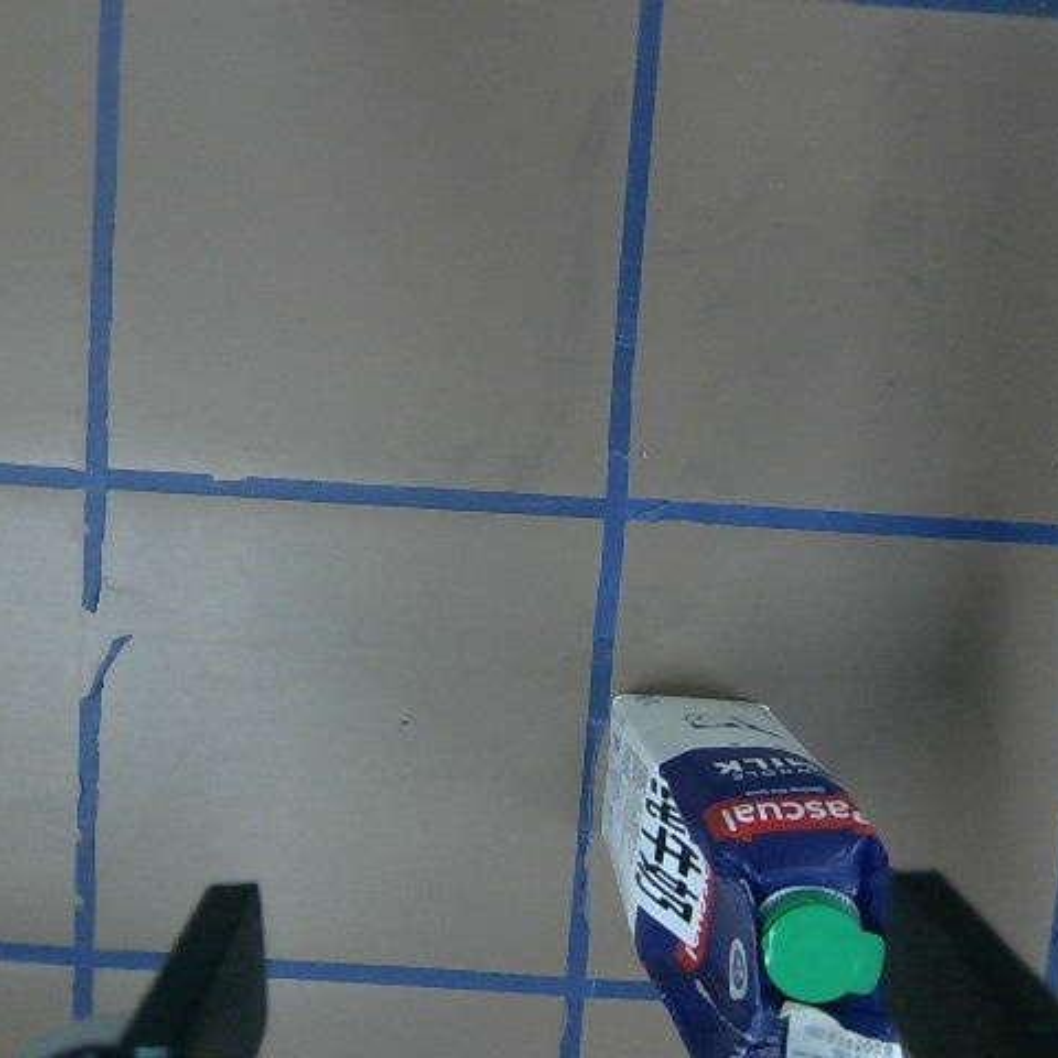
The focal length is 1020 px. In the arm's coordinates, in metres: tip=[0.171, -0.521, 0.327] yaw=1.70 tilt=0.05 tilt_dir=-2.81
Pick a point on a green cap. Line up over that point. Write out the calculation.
Green cap: pixel (818, 953)
Where the gripper would land: (527, 619)
Offset right in the picture: about 0.082 m
Offset up in the picture: about -0.076 m
Picture right, in the arm's axes = (cos(yaw), sin(yaw)) = (cos(1.70), sin(1.70)) = (-0.129, 0.992)
Picture up, in the arm's axes = (-sin(yaw), cos(yaw)) = (-0.992, -0.129)
Move = offset right * picture right + offset up * picture up = 0.082 * (-0.129, 0.992) + (-0.076) * (-0.992, -0.129) = (0.065, 0.091) m
New position = tip + move = (0.171, -0.521) + (0.065, 0.091) = (0.236, -0.430) m
Length of the move = sqrt(0.065^2 + 0.091^2) = 0.112 m
Lined up before moving (within 0.02 m)? 0.112 >= 0.02, so no
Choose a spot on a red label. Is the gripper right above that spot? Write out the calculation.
Red label: pixel (735, 821)
Where the gripper would land: (527, 619)
Offset right in the picture: about 0.063 m
Offset up in the picture: about -0.043 m
Picture right, in the arm's axes = (cos(yaw), sin(yaw)) = (cos(1.70), sin(1.70)) = (-0.129, 0.992)
Picture up, in the arm's axes = (-sin(yaw), cos(yaw)) = (-0.992, -0.129)
Move = offset right * picture right + offset up * picture up = 0.063 * (-0.129, 0.992) + (-0.043) * (-0.992, -0.129) = (0.035, 0.068) m
New position = tip + move = (0.171, -0.521) + (0.035, 0.068) = (0.206, -0.453) m
Length of the move = sqrt(0.035^2 + 0.068^2) = 0.076 m
Lined up (within 0.02 m)? 0.076 >= 0.02, so no
